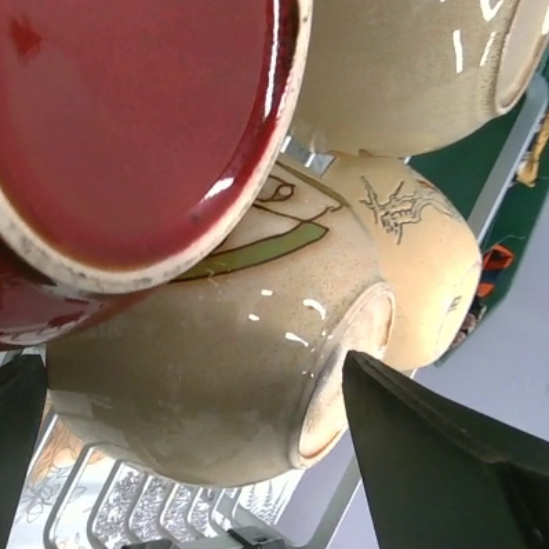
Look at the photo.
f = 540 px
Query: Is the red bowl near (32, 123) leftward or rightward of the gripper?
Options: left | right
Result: left
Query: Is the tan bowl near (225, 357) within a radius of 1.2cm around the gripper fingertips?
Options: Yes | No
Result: No
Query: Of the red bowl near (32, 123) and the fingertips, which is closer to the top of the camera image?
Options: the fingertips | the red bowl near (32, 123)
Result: the red bowl near (32, 123)
